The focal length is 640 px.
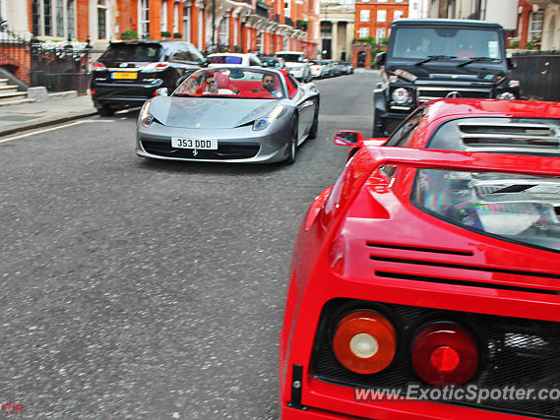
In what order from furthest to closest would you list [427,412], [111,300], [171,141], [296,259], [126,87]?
1. [126,87]
2. [171,141]
3. [111,300]
4. [296,259]
5. [427,412]

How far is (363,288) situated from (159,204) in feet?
14.9

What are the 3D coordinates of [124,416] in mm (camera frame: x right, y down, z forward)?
(-627, 833, 2565)

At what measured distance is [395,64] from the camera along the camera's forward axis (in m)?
9.82

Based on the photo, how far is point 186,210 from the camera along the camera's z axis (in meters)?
5.90

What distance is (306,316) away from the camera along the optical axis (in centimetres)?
191

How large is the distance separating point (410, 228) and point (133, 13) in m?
28.8

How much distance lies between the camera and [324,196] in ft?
10.3

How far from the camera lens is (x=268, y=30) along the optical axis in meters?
63.0

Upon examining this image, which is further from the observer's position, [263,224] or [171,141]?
[171,141]

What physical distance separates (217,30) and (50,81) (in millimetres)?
27623

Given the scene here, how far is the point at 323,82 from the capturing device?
3892cm

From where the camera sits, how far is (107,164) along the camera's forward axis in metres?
8.14

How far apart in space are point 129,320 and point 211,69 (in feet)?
21.0

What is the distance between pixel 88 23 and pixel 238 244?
21.7 metres

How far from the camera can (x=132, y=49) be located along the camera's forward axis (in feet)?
47.7

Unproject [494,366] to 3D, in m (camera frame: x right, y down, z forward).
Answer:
(0.62, 0.45, 1.84)

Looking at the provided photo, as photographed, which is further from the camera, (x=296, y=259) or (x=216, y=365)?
(x=216, y=365)

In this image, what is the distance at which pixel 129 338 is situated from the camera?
10.7 ft

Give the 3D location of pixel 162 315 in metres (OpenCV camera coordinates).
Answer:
(-0.66, 0.59, 3.57)

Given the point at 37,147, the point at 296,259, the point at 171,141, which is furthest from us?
the point at 37,147

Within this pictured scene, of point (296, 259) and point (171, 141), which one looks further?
point (171, 141)

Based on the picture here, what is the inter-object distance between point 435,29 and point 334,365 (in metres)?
8.86
